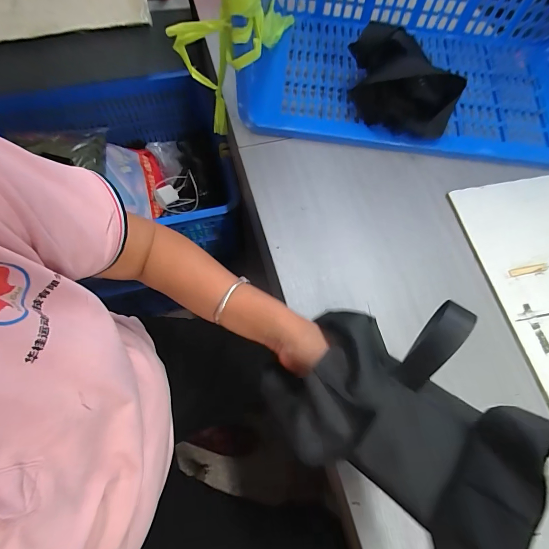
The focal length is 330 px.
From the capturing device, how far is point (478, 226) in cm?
51.6

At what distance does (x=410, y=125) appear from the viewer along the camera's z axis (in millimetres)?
548

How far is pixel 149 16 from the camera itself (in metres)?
0.667

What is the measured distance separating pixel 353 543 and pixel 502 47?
908 mm

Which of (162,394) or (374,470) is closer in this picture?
(374,470)

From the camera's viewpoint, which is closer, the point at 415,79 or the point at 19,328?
the point at 19,328

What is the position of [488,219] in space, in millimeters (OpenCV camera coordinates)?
(336, -87, 517)

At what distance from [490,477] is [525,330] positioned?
0.940 ft

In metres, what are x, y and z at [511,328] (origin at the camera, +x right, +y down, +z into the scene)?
(0.333, 0.075, 0.460)

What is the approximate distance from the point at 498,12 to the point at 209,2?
22.89 inches

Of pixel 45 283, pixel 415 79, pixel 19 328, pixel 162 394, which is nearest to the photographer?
pixel 19 328

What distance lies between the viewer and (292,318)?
1.122 feet

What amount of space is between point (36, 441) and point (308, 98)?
0.617m

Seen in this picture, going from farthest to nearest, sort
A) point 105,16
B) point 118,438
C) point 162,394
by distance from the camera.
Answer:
point 105,16, point 162,394, point 118,438

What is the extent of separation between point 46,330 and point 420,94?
1.951 feet

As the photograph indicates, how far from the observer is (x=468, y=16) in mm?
625

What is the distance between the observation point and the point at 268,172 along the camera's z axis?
544 mm

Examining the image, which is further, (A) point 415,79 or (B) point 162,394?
(A) point 415,79

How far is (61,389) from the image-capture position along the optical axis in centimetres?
23.4

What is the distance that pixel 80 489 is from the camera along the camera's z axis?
256 mm

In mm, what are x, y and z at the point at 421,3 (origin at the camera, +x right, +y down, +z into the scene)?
(278, -513, 620)

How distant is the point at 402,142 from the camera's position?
1.810ft

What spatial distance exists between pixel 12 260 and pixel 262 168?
0.408 meters
